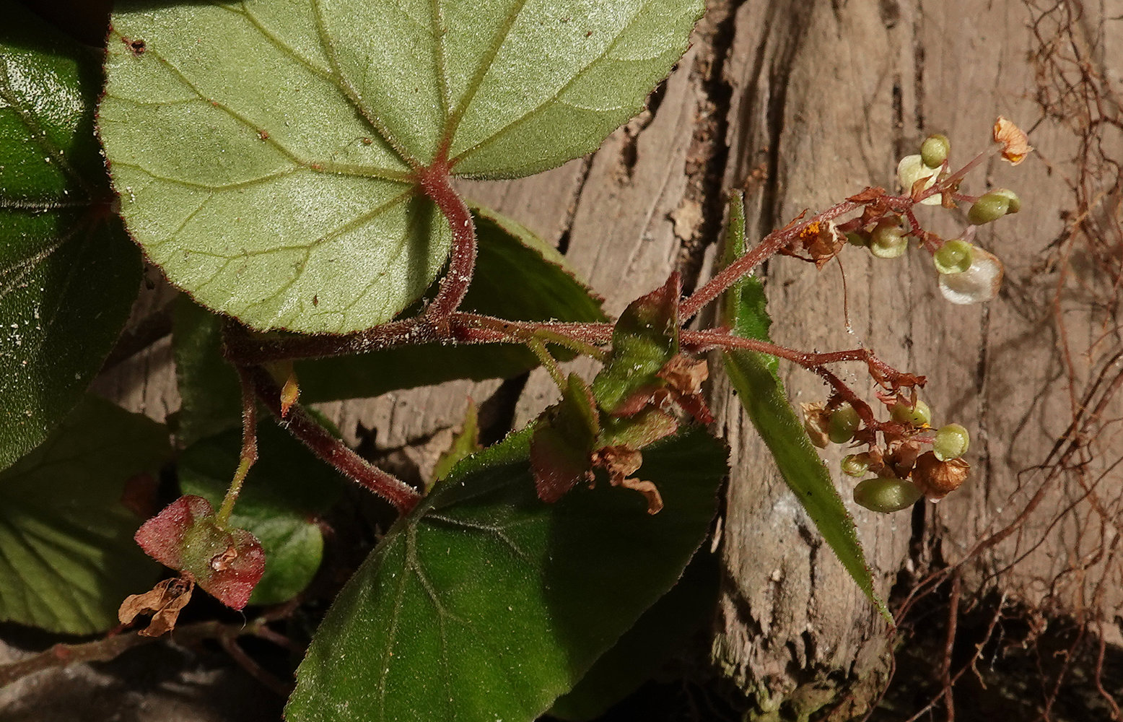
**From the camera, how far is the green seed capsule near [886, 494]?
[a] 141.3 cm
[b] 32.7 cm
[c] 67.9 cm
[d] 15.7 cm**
[d] 15.7 cm

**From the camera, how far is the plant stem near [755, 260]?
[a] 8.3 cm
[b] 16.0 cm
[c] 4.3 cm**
[b] 16.0 cm

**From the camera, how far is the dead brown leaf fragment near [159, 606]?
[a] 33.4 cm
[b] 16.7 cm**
[b] 16.7 cm

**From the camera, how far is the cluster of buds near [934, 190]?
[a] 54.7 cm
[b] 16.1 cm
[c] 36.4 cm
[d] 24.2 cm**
[b] 16.1 cm

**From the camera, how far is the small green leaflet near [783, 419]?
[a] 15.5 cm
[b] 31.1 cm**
[a] 15.5 cm

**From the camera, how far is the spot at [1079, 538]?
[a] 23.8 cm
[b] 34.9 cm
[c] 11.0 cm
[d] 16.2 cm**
[a] 23.8 cm

